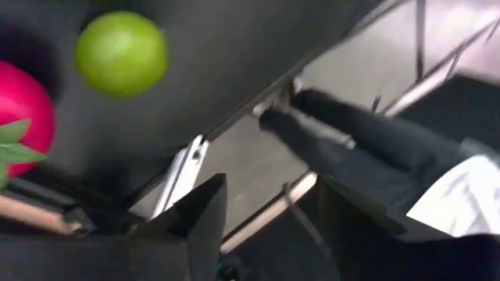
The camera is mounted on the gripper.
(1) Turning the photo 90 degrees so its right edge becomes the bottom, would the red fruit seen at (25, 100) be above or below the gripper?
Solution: above
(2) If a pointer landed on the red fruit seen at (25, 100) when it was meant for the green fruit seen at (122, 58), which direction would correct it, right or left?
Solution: right
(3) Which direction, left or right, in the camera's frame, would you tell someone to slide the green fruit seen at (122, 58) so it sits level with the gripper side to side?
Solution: right
